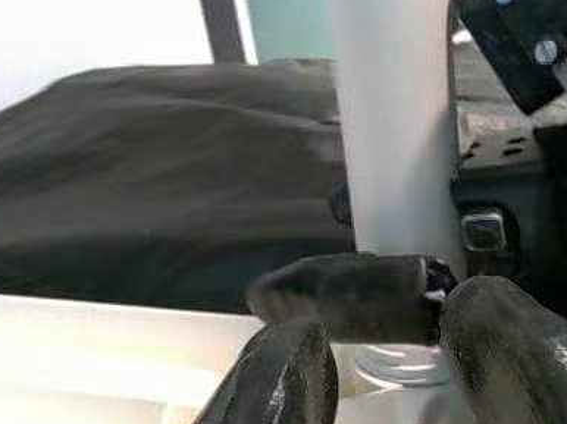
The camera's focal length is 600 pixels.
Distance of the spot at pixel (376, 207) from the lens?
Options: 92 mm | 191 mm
191 mm
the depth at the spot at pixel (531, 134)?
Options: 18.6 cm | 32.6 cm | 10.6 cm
18.6 cm
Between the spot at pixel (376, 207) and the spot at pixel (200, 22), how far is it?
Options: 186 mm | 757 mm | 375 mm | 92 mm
757 mm
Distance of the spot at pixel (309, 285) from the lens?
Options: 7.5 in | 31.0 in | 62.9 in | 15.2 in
7.5 in
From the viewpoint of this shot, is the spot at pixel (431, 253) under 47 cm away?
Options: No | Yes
Yes
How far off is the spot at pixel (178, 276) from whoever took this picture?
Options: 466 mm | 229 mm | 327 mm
327 mm
